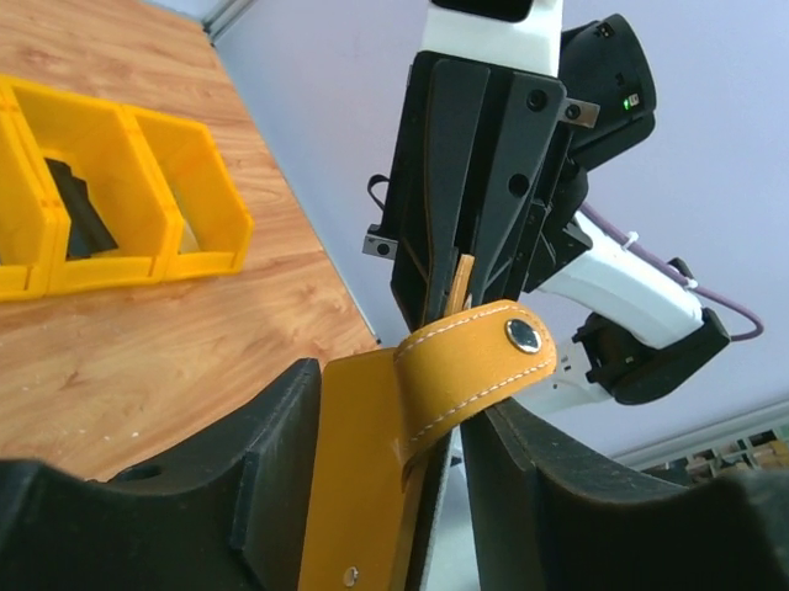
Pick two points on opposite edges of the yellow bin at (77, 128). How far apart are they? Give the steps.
Real size: about 18.3 cm
Opposite edges: (75, 94), (122, 285)
Apparent size = sqrt((122 - 75)^2 + (285 - 94)^2) = 197 px
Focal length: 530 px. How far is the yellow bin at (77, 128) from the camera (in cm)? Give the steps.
Depth = focal length * real size / apparent size = 530 * 18.3 / 197 = 49.2 cm
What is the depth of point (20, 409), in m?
0.40
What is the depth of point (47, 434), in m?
0.41
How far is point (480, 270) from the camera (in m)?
0.19
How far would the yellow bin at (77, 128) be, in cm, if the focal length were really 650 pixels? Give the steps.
Depth = focal length * real size / apparent size = 650 * 18.3 / 197 = 60.4 cm
